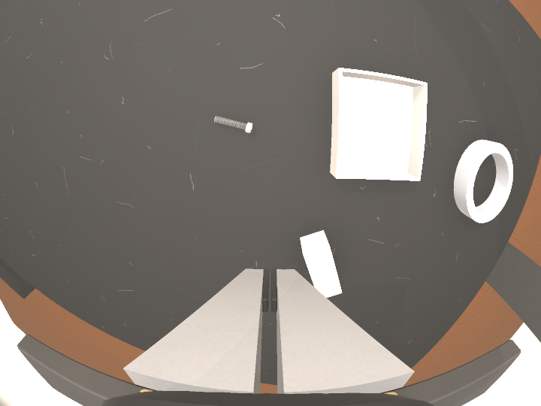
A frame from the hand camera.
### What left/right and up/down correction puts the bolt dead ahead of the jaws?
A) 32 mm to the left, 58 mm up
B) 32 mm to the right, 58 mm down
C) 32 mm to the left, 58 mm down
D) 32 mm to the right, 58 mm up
A

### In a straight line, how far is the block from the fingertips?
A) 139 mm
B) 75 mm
A

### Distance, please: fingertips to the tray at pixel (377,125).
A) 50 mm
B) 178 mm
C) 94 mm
B

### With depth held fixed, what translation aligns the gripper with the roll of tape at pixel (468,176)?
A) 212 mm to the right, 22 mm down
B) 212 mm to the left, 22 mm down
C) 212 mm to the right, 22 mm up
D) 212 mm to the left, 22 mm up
C

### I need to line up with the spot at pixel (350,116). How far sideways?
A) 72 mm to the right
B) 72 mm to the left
A

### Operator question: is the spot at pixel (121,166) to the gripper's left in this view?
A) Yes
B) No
A

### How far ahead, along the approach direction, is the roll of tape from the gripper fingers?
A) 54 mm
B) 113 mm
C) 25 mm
B

